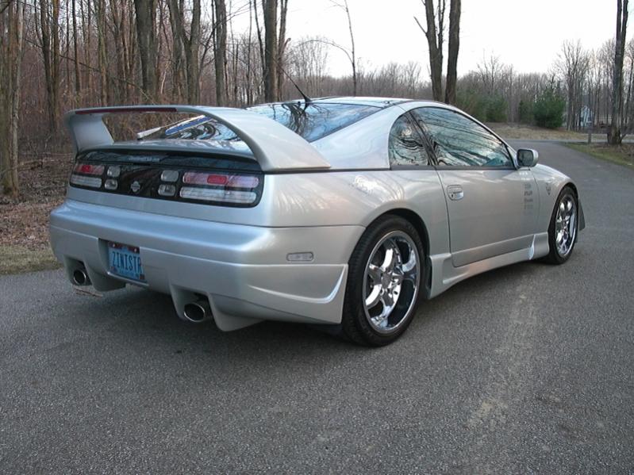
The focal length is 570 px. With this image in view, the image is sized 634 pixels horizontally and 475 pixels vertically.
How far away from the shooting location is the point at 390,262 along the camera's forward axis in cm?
345

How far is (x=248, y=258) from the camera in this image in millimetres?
2680

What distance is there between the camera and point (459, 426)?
98.8 inches

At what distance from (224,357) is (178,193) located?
0.96 metres

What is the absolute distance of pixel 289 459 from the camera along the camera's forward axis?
225cm

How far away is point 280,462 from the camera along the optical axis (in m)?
2.22

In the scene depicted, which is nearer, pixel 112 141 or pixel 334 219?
pixel 334 219

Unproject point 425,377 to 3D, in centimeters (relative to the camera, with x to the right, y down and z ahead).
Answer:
(57, 73, 299)

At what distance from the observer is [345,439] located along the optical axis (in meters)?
2.39

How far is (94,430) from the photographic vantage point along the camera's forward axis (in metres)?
2.43

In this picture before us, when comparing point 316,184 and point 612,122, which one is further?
point 612,122

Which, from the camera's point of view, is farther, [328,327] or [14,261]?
[14,261]

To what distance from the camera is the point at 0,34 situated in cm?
941

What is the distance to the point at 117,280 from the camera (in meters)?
3.30

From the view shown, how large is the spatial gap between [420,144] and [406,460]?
2177mm

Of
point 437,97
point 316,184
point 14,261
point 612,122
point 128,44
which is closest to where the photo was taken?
point 316,184

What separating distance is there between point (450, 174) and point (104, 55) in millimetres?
14613

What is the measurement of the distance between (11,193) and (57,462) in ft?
30.3

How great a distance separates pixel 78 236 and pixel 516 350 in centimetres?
268

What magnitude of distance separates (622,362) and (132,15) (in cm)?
2187

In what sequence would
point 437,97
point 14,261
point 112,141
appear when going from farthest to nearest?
point 437,97
point 14,261
point 112,141

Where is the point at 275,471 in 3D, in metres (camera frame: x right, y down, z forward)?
(-0.16, 0.89, 2.17)

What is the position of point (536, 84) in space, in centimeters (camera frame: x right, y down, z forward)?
(2849, -1992, 7394)
